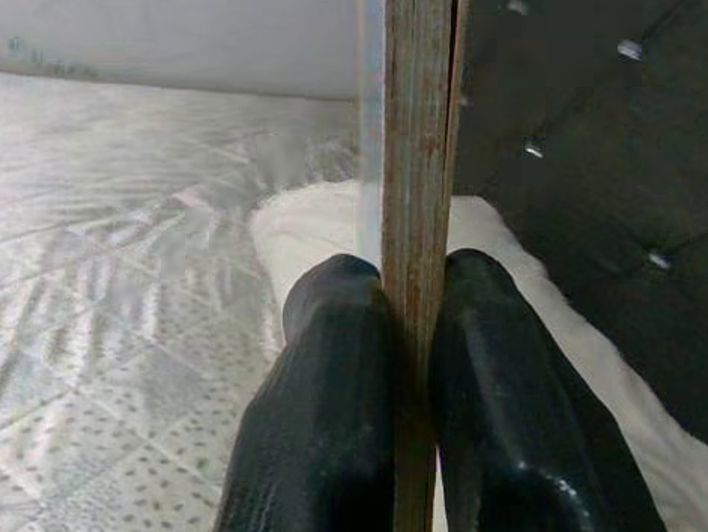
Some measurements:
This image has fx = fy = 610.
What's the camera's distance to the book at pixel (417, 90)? 79 mm.
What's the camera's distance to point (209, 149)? 1172 mm.
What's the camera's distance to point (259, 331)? 741 mm.
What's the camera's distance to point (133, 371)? 645 mm.
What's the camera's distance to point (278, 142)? 1255 mm.
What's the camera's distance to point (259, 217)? 856 mm.
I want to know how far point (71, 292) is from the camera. 738 mm.
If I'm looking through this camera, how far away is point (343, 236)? 676 mm.
